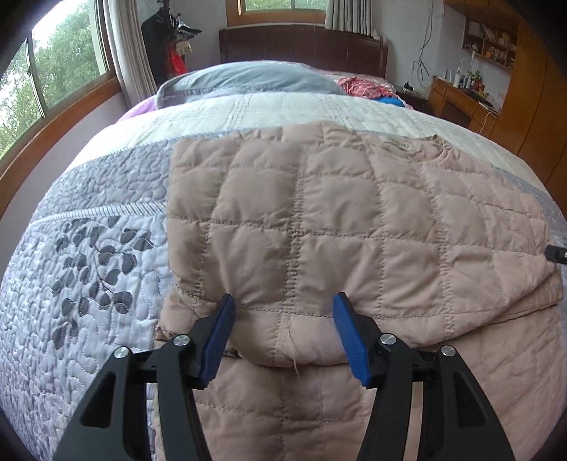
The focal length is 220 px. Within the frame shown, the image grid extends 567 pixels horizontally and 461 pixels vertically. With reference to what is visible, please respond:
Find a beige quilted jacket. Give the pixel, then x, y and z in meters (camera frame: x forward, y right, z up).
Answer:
[319,220], at (0.132, 0.022, 0.013)

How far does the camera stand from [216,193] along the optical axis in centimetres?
14.1

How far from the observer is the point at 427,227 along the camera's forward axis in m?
0.127

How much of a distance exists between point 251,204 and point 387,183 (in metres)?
0.101

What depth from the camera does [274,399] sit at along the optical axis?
0.092 metres

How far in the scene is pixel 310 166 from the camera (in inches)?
6.16

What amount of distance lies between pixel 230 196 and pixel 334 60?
2443 millimetres

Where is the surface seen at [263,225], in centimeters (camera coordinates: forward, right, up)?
(13.0, -1.2, 1.0)

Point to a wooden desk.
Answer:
(461, 103)

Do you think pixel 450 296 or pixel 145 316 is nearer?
pixel 450 296

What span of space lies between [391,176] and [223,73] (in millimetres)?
750

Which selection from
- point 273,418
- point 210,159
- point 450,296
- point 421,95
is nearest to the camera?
point 273,418

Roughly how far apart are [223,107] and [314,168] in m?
0.323

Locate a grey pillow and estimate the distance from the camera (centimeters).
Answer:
[248,82], 57.2 centimeters

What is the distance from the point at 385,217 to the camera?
5.16 inches

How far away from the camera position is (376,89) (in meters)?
1.055

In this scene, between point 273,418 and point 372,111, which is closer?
point 273,418

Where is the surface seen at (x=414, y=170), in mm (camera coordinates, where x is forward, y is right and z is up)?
(160, 116, 63)

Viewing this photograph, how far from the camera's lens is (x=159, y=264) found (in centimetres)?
15.8

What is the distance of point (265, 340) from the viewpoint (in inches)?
4.02
